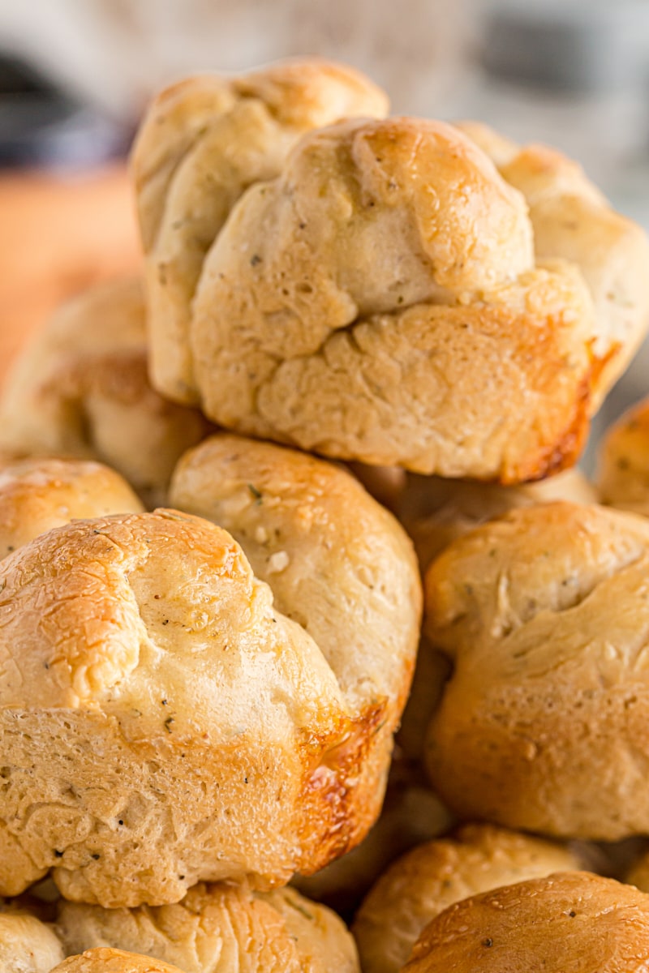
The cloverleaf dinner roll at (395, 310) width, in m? Approximately 0.058 m
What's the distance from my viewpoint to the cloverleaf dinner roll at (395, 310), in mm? Approximately 231 mm
